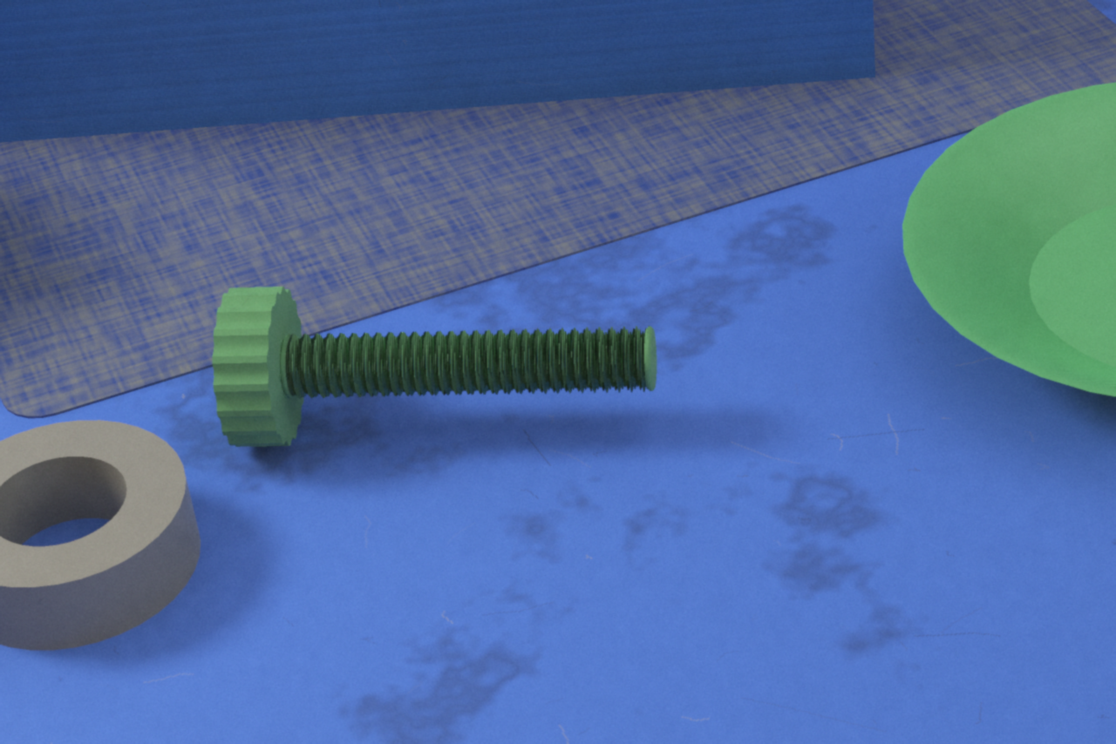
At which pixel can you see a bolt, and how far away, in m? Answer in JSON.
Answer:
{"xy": [300, 367], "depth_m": 0.637}

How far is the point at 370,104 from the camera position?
766 millimetres

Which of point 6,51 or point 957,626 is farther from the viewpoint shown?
point 6,51

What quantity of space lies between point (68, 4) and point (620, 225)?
17.0 centimetres

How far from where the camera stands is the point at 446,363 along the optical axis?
632mm

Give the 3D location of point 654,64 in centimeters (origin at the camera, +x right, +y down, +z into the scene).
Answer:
(2.7, -8.7, 75.6)

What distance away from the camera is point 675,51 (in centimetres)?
75.3

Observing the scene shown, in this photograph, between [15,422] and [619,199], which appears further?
[619,199]

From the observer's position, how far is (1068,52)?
29.81 inches

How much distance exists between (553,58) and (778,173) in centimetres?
7.7

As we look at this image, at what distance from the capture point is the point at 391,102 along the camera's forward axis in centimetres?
76.5

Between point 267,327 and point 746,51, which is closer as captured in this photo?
point 267,327

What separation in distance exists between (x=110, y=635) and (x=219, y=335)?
0.249ft

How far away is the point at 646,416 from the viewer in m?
0.645

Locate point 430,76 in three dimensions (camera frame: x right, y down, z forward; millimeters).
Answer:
(-36, -84, 760)

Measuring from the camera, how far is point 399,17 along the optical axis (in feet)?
2.455

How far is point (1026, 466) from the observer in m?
0.616

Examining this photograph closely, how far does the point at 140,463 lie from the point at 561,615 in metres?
0.106
